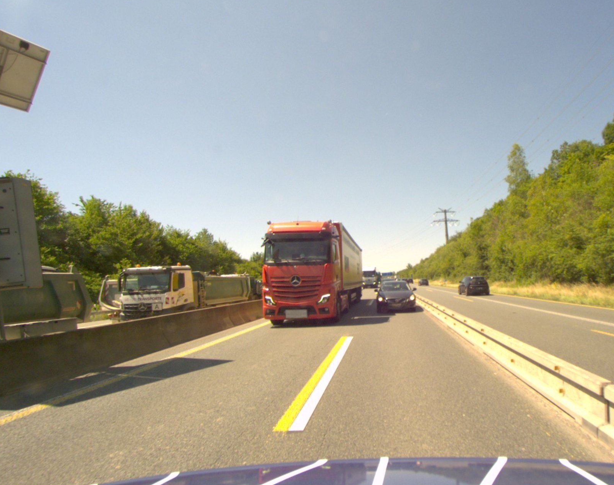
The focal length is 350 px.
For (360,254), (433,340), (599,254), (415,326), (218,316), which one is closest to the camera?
(433,340)

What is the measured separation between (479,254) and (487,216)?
70.6 ft

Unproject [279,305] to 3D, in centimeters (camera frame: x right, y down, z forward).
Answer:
(-79, 214, 1211)

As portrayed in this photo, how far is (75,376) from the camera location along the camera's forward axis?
23.9ft

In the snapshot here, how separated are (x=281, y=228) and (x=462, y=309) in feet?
31.1

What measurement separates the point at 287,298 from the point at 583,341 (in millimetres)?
8788

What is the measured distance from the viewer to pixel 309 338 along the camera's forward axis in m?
10.3

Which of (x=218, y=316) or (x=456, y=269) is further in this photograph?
(x=456, y=269)

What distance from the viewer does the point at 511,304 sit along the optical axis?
16823 millimetres

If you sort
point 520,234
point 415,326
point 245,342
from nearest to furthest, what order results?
point 245,342 < point 415,326 < point 520,234

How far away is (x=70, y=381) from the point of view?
7133mm

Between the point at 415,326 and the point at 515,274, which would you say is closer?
the point at 415,326

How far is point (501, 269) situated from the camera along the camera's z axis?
3422 cm

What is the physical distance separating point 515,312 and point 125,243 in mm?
46090

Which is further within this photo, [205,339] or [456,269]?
[456,269]

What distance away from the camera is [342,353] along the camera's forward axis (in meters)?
7.68

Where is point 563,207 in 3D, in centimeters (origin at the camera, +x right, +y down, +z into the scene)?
(2701, -400, 3243)

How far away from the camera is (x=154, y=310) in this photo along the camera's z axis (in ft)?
53.7

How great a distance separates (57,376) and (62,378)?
7 cm

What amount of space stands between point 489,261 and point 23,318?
41.3m

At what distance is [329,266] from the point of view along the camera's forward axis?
1203cm

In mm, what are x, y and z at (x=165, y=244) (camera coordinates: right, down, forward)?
(-21061, 751, 61617)

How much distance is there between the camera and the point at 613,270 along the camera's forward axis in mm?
16987
